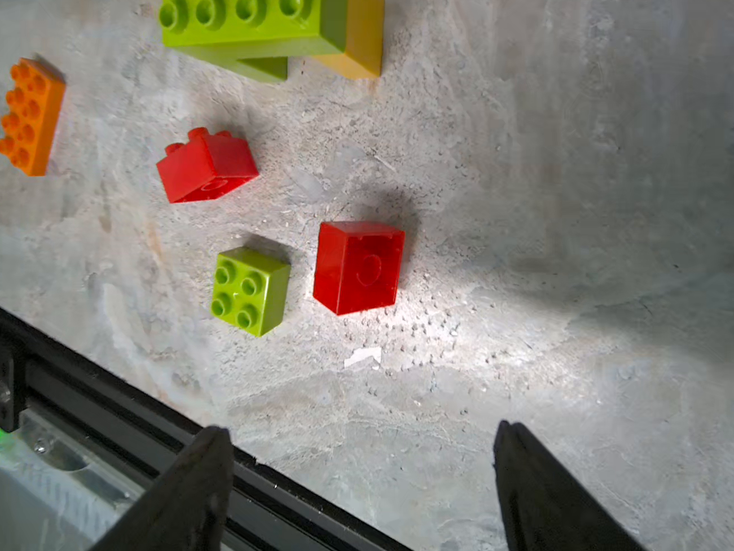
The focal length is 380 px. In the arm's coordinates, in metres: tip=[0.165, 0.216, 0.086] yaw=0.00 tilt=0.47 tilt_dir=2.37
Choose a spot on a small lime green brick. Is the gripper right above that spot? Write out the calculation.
Small lime green brick: pixel (251, 289)
Going straight down, the gripper lands at: (421, 322)
Error right in the picture ≈ -0.078 m
Error up in the picture ≈ 0.011 m
Picture right, in the arm's axes = (cos(yaw), sin(yaw)) = (cos(0.00), sin(0.00)) = (1.000, 0.000)
Picture up, in the arm's axes = (-sin(yaw), cos(yaw)) = (0.000, 1.000)
Move = error right × picture right + error up × picture up = -0.078 × (1.000, 0.000) + 0.011 × (0.000, 1.000) = (-0.078, 0.011) m
Target = tip + move = (0.165, 0.216) + (-0.078, 0.011) = (0.087, 0.227) m
Length of the move = √((-0.078)² + 0.011²) = 0.079 m
Lined up (within 0.02 m)? 0.079 ≥ 0.02, so no
